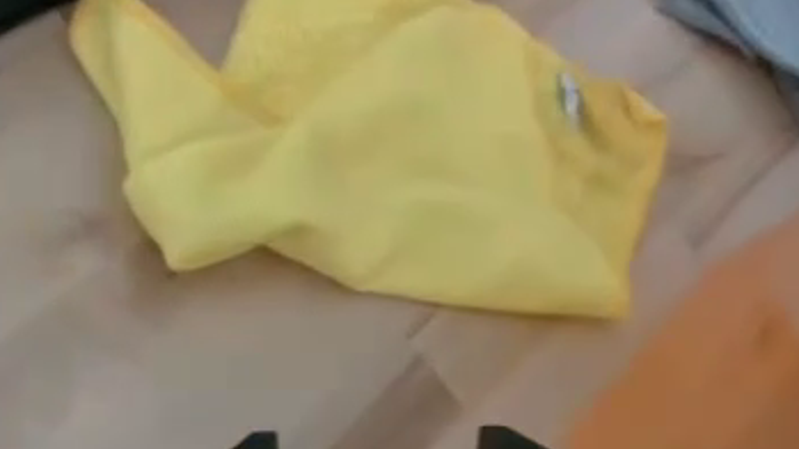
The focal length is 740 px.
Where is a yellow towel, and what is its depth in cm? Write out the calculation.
Pixel: (399, 145)
Edge pixels: (84, 68), (664, 142)
Span in pixels = √((664 − 84)² + (142 − 68)²) = 585 px
True span ≈ 25.3 cm
Distance = focal length × true span / span in pixels = 740 × 25.3 / 585 = 32.0 cm
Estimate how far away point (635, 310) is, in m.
0.33
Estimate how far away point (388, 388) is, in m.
0.29
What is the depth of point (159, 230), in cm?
25.7
